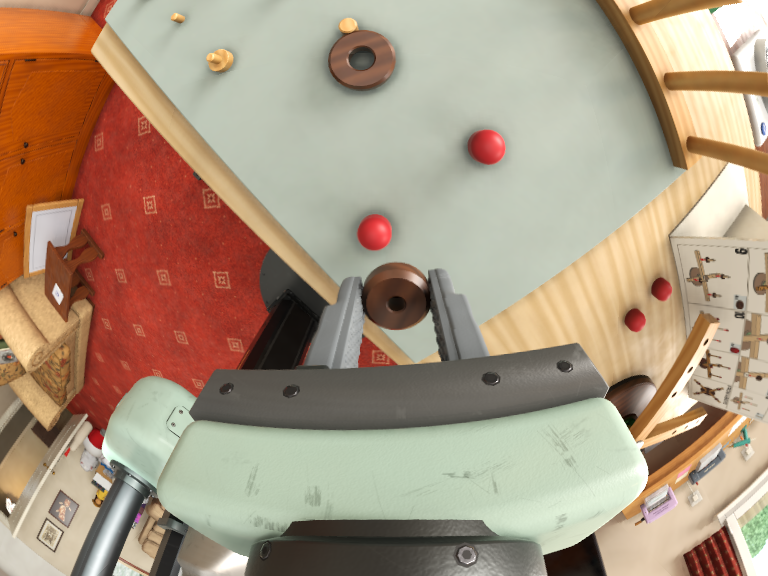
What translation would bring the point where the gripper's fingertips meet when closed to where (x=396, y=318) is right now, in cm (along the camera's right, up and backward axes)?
(0.0, -1.5, 1.1)

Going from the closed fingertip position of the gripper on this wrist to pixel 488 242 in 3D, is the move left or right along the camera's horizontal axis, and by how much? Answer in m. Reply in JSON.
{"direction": "right", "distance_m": 0.074}

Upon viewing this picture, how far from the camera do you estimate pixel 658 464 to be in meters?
1.120

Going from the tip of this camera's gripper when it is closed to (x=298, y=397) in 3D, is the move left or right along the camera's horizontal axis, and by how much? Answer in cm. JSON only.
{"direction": "left", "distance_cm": 2.8}

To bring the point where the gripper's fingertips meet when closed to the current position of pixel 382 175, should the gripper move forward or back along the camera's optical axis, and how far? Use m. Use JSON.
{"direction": "forward", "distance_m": 0.035}

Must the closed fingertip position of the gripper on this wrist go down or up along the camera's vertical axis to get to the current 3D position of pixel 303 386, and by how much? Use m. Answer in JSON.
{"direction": "down", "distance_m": 0.025}

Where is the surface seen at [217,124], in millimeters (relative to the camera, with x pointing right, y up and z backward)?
(-126, 124, -179)

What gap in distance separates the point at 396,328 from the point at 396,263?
0.034 meters

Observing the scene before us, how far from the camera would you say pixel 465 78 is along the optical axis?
0.163 meters

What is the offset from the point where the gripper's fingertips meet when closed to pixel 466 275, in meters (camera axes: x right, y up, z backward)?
(0.059, 0.010, -0.069)

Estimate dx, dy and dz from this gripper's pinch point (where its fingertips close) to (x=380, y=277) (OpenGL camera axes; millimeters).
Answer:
(-8, 5, 20)

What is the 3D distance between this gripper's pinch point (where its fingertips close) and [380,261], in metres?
0.070

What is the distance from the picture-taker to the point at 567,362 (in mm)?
66

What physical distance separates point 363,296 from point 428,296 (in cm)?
3.2

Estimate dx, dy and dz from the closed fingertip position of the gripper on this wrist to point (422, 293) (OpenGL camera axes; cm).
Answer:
(1.2, -0.2, 1.8)

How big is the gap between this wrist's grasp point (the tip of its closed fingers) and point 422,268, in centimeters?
7.3

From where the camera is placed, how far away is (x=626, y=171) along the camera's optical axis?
18.1 cm

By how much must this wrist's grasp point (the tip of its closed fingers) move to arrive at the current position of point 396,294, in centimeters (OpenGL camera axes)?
(-0.1, -0.3, 1.7)

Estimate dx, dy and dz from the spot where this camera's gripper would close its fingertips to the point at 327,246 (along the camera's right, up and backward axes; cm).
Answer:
(-5.0, 3.2, -6.2)

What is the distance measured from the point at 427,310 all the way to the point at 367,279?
35 mm
